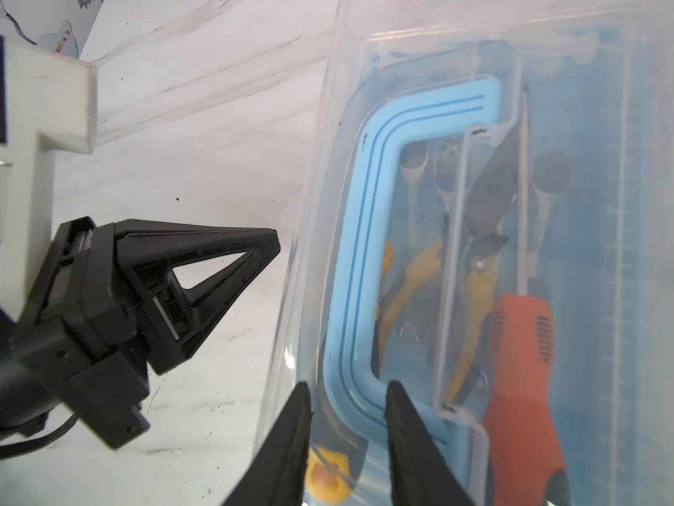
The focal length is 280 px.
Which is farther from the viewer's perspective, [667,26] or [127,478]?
[127,478]

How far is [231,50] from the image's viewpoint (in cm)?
33.2

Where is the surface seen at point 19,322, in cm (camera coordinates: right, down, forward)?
(-10.6, 2.2, 9.9)

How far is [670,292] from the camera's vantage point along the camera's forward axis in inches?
6.64

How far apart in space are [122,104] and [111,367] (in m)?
0.418

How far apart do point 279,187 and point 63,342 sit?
205 mm

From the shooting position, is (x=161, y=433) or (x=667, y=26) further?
(x=161, y=433)

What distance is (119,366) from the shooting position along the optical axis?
0.112m

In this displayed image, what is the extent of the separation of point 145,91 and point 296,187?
277 mm

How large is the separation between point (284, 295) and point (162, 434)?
17.8 centimetres

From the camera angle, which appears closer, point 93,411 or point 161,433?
point 93,411

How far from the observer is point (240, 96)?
12.43 inches

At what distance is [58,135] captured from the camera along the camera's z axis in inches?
3.88

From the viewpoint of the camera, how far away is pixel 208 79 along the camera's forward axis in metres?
0.338

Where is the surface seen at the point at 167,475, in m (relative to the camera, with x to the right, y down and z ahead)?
(-0.156, 0.191, 0.276)

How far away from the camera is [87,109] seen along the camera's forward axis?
101 millimetres

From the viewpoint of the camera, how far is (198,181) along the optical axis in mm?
318

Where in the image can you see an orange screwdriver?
(521, 351)
